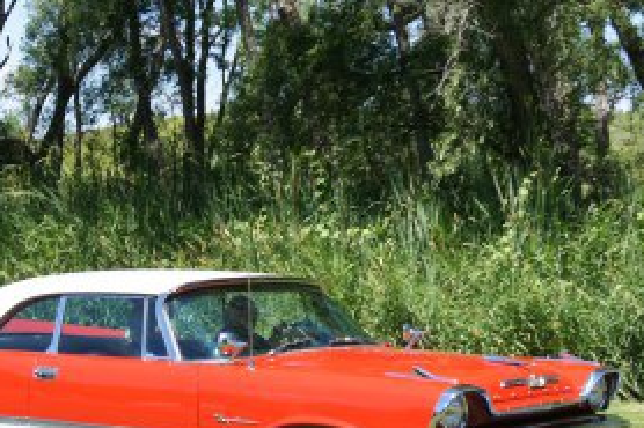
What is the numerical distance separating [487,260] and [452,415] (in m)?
7.39

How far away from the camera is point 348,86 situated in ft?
74.5

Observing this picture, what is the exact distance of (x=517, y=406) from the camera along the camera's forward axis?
7419 millimetres

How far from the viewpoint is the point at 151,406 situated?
7.95 m

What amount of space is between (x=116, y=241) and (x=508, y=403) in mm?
10736

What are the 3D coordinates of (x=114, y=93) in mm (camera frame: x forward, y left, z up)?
(47072, 6504, 3769)

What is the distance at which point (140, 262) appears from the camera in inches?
673

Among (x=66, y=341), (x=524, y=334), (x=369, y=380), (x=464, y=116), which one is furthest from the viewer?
(x=464, y=116)

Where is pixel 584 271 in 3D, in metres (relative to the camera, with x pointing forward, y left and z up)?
(14.20, -2.49, -0.55)

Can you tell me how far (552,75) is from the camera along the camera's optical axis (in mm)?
20099

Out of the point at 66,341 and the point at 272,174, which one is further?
the point at 272,174

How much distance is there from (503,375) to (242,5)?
1905 cm

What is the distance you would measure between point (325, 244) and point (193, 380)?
24.9 feet

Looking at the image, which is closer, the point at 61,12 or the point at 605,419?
the point at 605,419

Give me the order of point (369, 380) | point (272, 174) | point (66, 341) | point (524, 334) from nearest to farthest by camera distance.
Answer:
point (369, 380), point (66, 341), point (524, 334), point (272, 174)

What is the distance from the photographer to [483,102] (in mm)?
21970

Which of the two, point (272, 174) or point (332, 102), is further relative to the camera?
point (332, 102)

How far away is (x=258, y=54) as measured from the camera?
23967 millimetres

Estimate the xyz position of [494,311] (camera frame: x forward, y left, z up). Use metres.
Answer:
(13.67, -1.58, -0.89)

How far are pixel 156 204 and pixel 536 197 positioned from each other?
498cm

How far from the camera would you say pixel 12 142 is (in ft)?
144

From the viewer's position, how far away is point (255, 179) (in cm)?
1759

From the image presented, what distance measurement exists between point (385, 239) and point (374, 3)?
8.74 m
